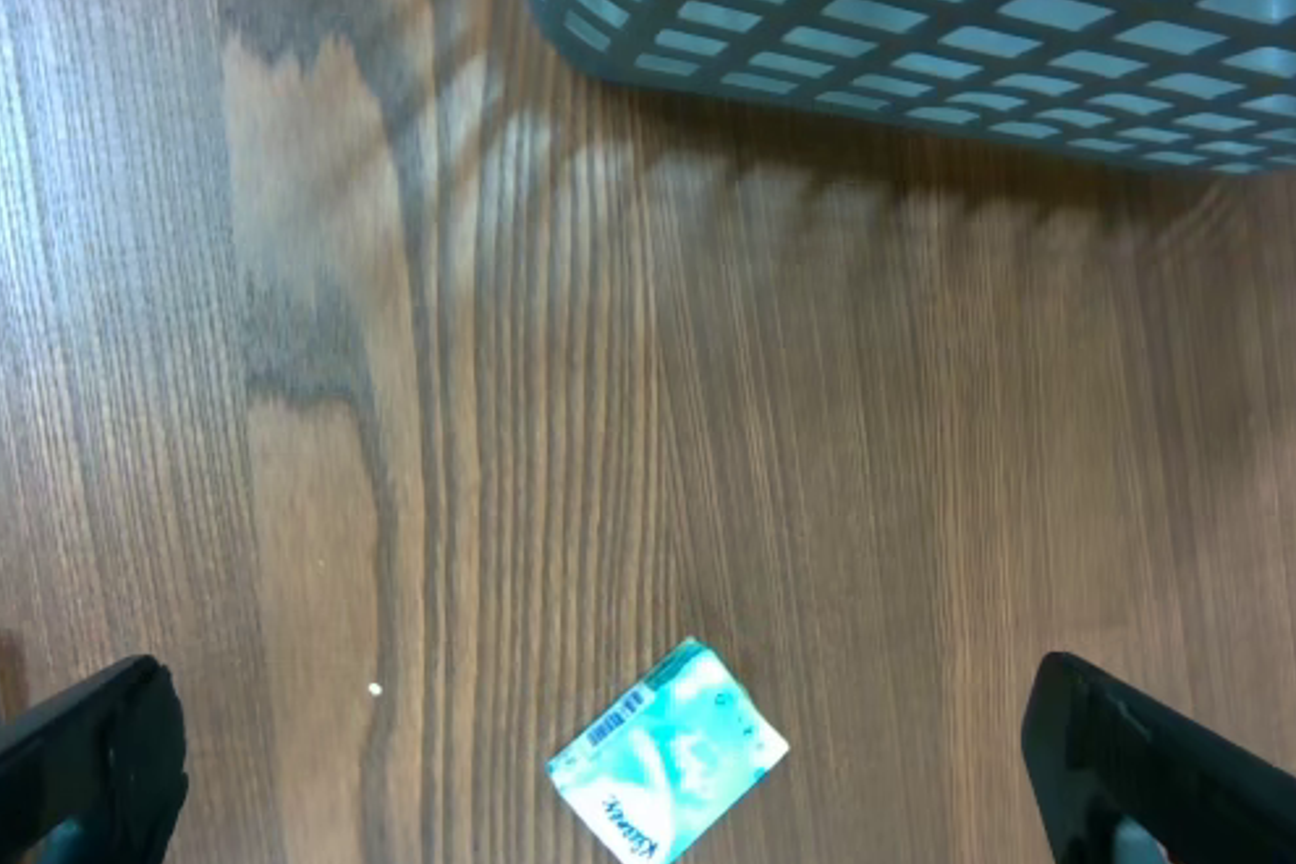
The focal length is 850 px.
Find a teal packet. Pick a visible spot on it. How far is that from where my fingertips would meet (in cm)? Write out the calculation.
Where the fingertips would meet: at (596, 703), depth: about 9.5 cm
Teal packet: at (682, 744), depth: about 30.7 cm
Ahead = object depth - fingertip depth = 30.7 - 9.5 = 21.2 cm
Right of the fingertips: about 2.9 cm
Down from the fingertips: about 9.0 cm
Total distance = sqrt(ahead^2 + right^2 + down^2) = sqrt(21.2^2 + 2.9^2 + 9.0^2) = 23.2 cm
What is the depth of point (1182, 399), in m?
0.403
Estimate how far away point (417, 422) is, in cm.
31.0
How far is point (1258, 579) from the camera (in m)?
0.414
